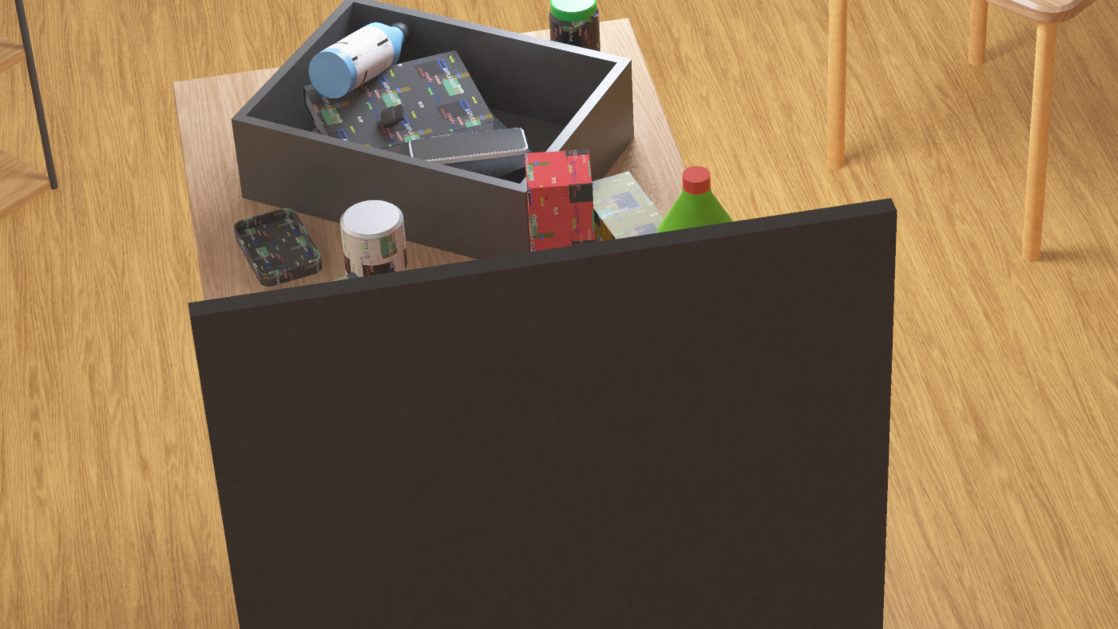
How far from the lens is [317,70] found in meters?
3.600

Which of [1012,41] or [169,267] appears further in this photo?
[1012,41]

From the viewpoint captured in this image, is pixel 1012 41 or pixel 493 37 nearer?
pixel 493 37

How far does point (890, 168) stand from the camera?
15.335 ft

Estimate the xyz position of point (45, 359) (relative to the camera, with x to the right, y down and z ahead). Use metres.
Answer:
(-0.772, 0.068, 4.395)

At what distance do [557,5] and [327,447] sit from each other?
1162 millimetres

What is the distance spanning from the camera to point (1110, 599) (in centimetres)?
389.8

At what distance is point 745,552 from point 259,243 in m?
0.958

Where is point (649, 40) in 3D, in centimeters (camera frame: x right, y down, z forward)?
(15.5, -46.8, 499.4)

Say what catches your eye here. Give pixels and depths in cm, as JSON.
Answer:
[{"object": "tray", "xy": [277, 247], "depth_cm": 355.6}, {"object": "plug", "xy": [392, 116], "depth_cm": 359.1}]

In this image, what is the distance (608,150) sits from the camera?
3.632m

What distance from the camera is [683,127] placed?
478.9 centimetres

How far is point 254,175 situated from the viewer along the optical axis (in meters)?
3.609

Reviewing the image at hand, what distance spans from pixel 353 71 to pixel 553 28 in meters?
0.278

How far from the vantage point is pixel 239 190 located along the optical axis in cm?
365.6

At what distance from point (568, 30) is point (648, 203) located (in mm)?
320

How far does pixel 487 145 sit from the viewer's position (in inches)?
139.96

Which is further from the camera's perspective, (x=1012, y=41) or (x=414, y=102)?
(x=1012, y=41)
